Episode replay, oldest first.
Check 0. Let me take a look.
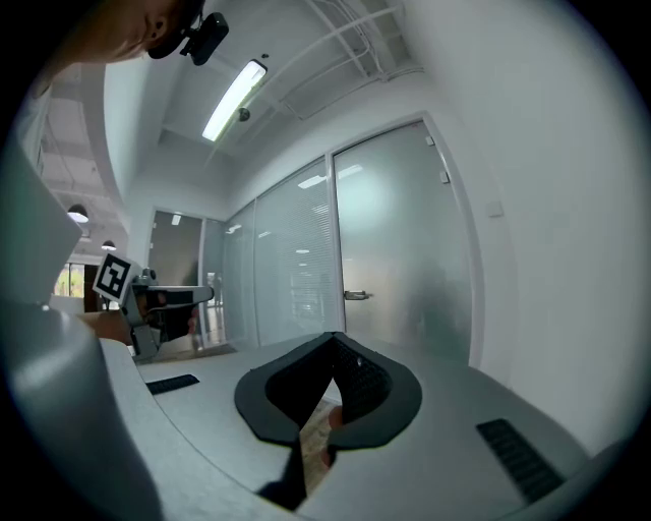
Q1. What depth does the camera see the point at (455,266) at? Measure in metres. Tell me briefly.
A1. 0.75 metres from the camera.

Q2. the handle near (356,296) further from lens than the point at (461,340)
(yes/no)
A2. yes

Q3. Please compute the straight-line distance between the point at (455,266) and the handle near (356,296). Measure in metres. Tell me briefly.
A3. 0.68 metres or so.

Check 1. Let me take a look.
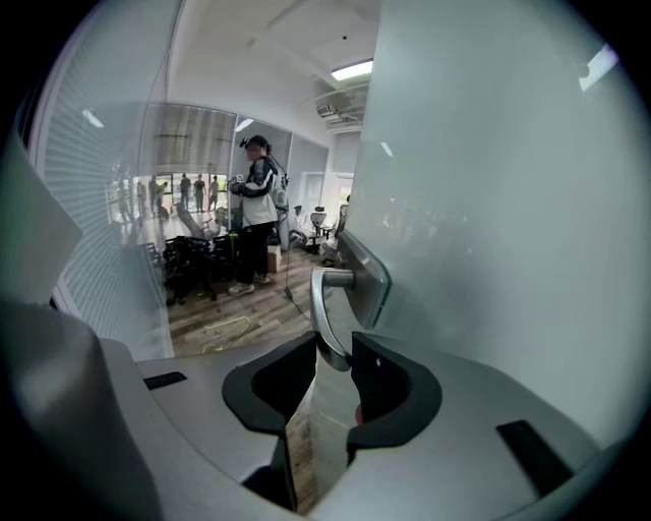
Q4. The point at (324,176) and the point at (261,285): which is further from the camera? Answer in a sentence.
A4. The point at (324,176) is deeper.

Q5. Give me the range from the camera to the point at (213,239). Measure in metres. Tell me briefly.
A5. Around 1.92 metres.

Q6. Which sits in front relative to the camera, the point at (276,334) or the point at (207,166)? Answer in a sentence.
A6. The nearer one is the point at (276,334).

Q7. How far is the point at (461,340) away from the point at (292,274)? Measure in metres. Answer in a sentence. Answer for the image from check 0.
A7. It's about 1.40 metres.

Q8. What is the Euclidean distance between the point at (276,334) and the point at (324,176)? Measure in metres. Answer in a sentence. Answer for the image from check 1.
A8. They're about 3.54 metres apart.

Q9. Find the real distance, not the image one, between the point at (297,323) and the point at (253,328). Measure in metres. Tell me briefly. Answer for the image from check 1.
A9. Around 0.41 metres, point to point.

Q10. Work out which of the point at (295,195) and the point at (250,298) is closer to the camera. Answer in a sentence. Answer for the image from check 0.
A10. The point at (295,195) is nearer the lens.

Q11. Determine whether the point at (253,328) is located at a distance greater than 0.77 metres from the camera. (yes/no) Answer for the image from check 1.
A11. yes

